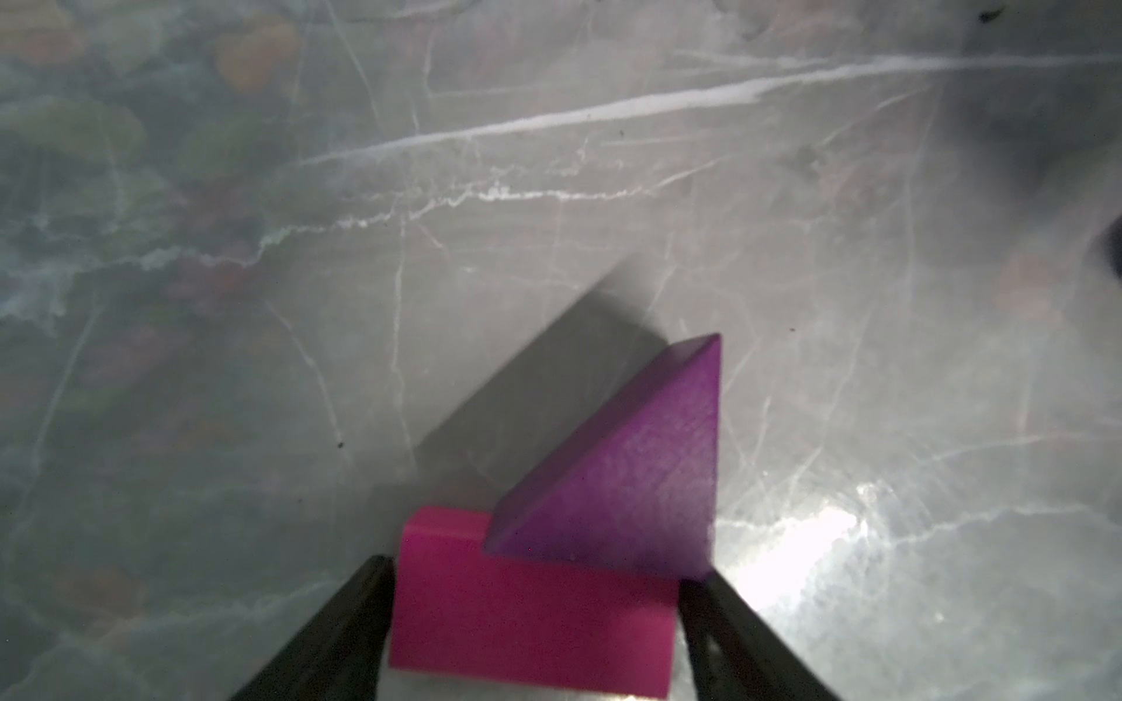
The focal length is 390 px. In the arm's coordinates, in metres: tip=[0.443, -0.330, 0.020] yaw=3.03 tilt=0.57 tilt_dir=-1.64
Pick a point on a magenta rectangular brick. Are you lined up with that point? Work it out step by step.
Magenta rectangular brick: at (528, 624)
Going straight down, the gripper lands at: (545, 574)
Offset right in the image ≈ -0.004 m
Offset up in the image ≈ -0.004 m
Image right, in the arm's axes = (cos(yaw), sin(yaw)) = (cos(3.03), sin(3.03)) = (-0.994, 0.111)
Image up, in the arm's axes = (-sin(yaw), cos(yaw)) = (-0.111, -0.994)
Move = offset right × image right + offset up × image up = -0.004 × (-0.994, 0.111) + (-0.004) × (-0.111, -0.994) = (0.004, 0.004) m
Goal = tip + move = (0.443, -0.330) + (0.004, 0.004) = (0.447, -0.326) m
Distance to move = √(0.004² + 0.004²) = 0.006 m
Lined up (within 0.02 m)? 0.006 < 0.02, so yes
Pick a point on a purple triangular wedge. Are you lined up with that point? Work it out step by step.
Purple triangular wedge: at (620, 485)
Going straight down, the gripper lands at: (545, 574)
Offset right in the image ≈ 0.015 m
Offset up in the image ≈ 0.024 m
Image right, in the arm's axes = (cos(yaw), sin(yaw)) = (cos(3.03), sin(3.03)) = (-0.994, 0.111)
Image up, in the arm's axes = (-sin(yaw), cos(yaw)) = (-0.111, -0.994)
Move = offset right × image right + offset up × image up = 0.015 × (-0.994, 0.111) + 0.024 × (-0.111, -0.994) = (-0.018, -0.022) m
Goal = tip + move = (0.443, -0.330) + (-0.018, -0.022) = (0.425, -0.352) m
Distance to move = √((-0.018)² + (-0.022)²) = 0.028 m
Lined up (within 0.02 m)? 0.028 ≥ 0.02, so no
